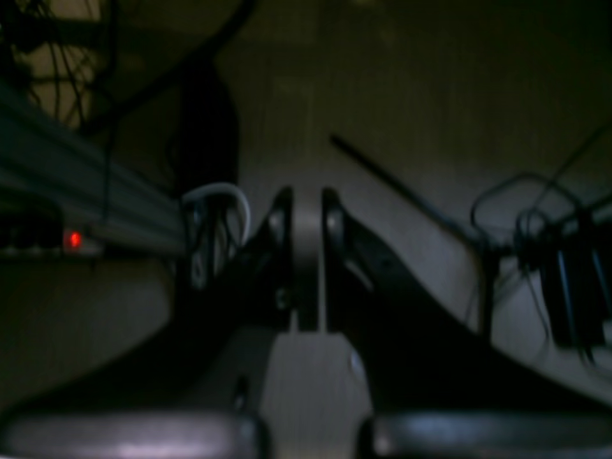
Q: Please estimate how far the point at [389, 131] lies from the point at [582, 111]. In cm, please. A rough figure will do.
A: 31 centimeters.
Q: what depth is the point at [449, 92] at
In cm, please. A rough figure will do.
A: 52 centimeters.
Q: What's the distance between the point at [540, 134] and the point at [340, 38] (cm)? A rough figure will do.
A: 34 centimeters.
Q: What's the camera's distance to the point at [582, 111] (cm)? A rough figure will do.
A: 53 centimeters.
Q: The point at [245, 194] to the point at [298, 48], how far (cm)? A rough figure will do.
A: 23 centimeters.
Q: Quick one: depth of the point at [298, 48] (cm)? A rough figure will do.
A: 51 centimeters.
